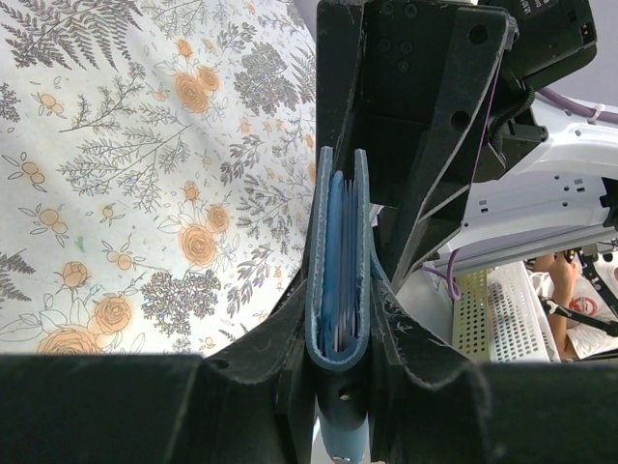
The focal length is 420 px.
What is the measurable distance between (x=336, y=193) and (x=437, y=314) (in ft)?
2.553

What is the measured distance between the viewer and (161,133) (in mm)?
416

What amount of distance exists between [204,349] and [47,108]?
0.229 meters

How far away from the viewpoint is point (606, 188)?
0.412m

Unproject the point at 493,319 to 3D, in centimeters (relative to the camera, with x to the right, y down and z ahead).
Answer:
(37.5, 17.8, 80.5)

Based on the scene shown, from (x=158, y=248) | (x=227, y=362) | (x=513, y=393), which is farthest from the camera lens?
(x=158, y=248)

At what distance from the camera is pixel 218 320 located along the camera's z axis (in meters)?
0.402

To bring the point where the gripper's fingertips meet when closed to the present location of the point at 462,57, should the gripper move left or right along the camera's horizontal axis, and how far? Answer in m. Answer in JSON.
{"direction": "right", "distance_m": 0.048}

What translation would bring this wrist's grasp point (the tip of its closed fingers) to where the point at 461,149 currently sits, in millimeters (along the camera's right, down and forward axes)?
(57, -58, 37)

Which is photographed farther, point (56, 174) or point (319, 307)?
point (56, 174)

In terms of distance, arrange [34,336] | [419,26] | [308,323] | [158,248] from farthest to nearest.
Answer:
[158,248] > [34,336] > [419,26] > [308,323]

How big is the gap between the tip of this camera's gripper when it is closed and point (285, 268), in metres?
0.357

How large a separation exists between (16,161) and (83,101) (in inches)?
3.20

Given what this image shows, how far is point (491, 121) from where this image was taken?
11.18 inches

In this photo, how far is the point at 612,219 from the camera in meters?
0.419

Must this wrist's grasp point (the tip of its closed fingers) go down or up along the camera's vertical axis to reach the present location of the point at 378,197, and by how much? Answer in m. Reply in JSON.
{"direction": "up", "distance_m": 0.039}

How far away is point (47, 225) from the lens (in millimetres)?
310

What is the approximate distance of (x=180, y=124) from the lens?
43.7cm

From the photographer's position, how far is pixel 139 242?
36.2cm

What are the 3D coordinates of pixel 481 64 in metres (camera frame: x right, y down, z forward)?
(0.068, -0.066, 0.157)

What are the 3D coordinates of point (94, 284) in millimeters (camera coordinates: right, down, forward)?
(-158, 39, 323)

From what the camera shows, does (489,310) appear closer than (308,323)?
No

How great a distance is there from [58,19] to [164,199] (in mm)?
167

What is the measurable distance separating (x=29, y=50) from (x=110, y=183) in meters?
0.112

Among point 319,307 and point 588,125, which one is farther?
point 588,125

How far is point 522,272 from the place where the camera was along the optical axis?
888mm

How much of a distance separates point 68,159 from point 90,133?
3.3cm
